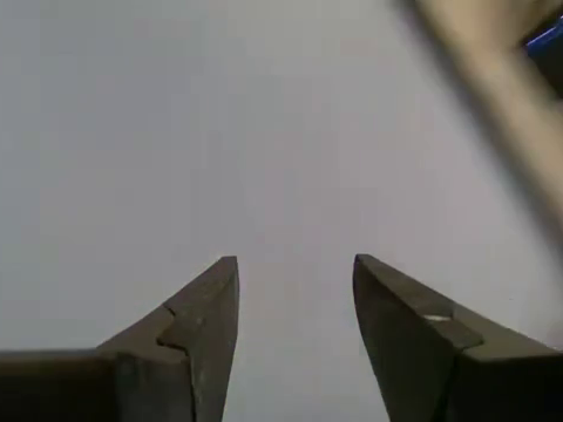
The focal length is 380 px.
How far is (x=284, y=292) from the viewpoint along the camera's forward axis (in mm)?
269

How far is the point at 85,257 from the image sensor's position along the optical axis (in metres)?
0.23

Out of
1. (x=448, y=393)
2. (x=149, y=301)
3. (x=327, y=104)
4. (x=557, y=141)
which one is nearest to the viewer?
(x=448, y=393)

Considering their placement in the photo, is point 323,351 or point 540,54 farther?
point 540,54

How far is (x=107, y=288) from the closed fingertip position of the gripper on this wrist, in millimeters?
161

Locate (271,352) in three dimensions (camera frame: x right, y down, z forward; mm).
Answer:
(-7, 92, 249)

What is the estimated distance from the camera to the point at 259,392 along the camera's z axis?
0.24 metres

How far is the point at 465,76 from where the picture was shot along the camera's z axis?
1.536 ft

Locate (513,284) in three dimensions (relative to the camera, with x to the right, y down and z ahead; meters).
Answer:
(0.217, 0.069, 0.365)

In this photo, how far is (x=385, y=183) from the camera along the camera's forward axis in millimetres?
348

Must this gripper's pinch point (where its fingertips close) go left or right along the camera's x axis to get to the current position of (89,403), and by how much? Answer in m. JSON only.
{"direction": "left", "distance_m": 0.023}

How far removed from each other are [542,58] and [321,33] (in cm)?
277.3

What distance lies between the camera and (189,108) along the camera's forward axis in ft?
0.97

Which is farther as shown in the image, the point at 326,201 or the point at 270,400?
the point at 326,201

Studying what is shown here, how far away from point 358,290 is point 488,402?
0.174 ft

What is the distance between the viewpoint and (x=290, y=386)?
0.25m

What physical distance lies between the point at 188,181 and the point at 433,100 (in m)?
0.30

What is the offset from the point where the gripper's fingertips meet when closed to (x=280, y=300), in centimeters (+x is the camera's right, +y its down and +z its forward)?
(-0.6, 4.4, 15.6)

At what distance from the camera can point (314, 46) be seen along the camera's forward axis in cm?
38.2

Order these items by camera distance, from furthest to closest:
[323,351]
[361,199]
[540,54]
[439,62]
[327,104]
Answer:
[540,54]
[439,62]
[327,104]
[361,199]
[323,351]

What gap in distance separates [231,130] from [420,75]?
0.832ft

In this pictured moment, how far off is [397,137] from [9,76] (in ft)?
1.07

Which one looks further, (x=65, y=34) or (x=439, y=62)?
(x=439, y=62)

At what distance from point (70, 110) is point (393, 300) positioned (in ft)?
0.84

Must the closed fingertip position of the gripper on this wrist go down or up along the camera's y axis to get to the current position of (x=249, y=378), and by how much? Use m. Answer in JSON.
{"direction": "down", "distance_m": 0.087}

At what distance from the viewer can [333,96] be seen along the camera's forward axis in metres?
0.36

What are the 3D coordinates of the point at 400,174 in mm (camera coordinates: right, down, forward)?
(111, -35, 361)
